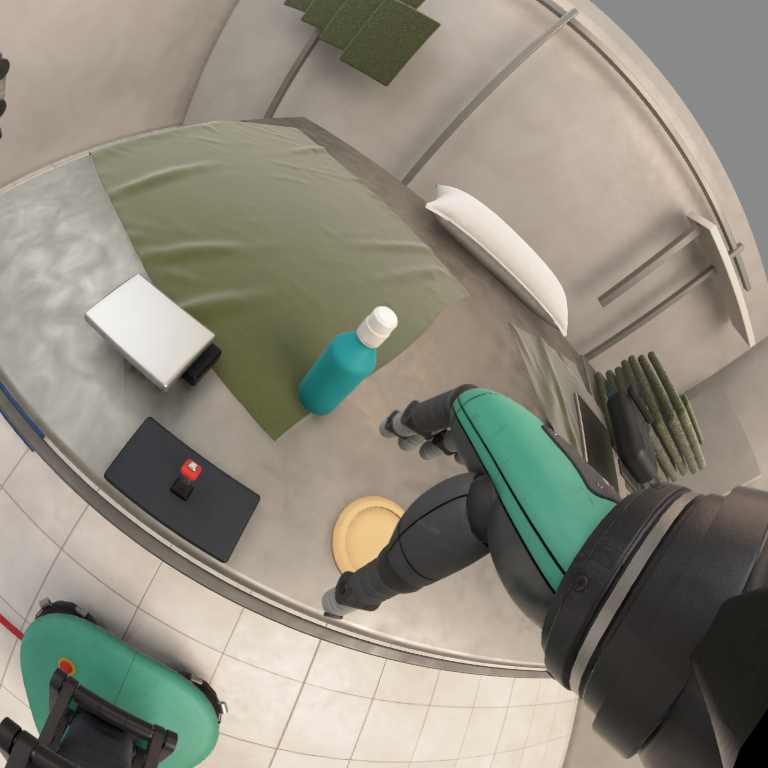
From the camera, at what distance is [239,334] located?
17.61 inches

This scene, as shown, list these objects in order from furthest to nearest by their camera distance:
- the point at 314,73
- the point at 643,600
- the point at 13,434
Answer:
the point at 314,73
the point at 13,434
the point at 643,600

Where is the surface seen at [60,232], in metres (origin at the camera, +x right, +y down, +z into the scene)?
(-0.522, -0.245, 0.310)

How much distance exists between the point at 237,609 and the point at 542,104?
266.7 cm

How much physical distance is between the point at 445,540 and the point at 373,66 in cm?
195.8

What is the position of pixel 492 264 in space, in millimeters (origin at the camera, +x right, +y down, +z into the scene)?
(405, -447, 1140)

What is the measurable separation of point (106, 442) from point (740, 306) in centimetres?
272.6

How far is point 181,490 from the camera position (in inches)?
11.19

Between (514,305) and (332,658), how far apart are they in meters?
1.505

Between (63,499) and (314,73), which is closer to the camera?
(63,499)

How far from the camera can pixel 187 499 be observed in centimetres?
28.6

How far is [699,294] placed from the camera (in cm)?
153.0

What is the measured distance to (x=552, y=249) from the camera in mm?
1795

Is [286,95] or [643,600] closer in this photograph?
[643,600]

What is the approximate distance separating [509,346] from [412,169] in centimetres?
126.6

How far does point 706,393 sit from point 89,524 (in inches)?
145.80

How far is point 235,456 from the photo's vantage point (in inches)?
14.36

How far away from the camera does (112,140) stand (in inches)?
51.76

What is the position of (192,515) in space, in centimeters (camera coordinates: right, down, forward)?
(-19.7, 13.5, 28.3)

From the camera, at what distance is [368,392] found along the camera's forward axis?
54.3cm

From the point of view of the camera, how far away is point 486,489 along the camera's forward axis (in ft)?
0.298

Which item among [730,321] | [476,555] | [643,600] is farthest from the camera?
[730,321]
